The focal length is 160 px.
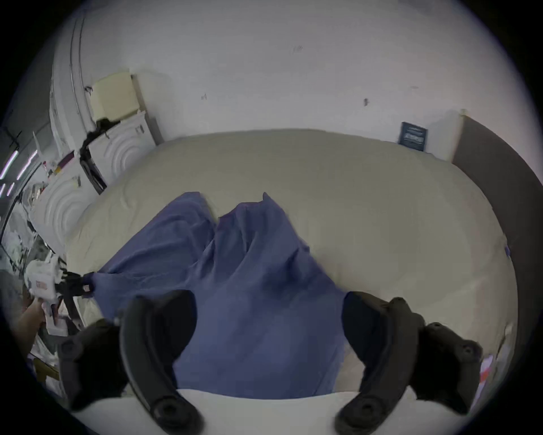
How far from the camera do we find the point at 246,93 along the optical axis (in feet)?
2.395

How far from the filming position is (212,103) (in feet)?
2.701

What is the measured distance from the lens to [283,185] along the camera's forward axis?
395 mm

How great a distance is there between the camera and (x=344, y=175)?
40.3 cm

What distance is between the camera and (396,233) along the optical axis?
0.255 meters

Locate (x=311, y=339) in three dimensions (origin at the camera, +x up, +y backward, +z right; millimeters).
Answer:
(-153, -160, 50)

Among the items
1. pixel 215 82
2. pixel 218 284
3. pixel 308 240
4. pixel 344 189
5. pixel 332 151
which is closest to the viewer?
pixel 218 284

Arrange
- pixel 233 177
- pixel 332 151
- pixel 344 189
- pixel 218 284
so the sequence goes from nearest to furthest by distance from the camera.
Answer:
pixel 218 284, pixel 344 189, pixel 233 177, pixel 332 151

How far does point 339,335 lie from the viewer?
160 millimetres

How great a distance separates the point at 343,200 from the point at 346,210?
0.101 feet

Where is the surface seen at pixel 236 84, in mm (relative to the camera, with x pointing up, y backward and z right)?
(763, -699, -199)

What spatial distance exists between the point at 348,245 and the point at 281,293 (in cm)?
14.4

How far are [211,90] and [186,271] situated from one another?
3.442 ft

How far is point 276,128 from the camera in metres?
0.784

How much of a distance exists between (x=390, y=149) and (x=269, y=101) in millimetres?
666

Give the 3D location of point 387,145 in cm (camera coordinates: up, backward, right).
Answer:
(32.7, -55.6, 52.1)

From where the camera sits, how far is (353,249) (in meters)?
0.252

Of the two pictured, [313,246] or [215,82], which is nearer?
[313,246]

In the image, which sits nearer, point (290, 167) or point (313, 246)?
point (313, 246)

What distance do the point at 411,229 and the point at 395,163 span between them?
313mm

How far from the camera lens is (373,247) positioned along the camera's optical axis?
0.247m

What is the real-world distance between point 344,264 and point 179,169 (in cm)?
63.9

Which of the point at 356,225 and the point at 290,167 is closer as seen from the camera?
the point at 356,225
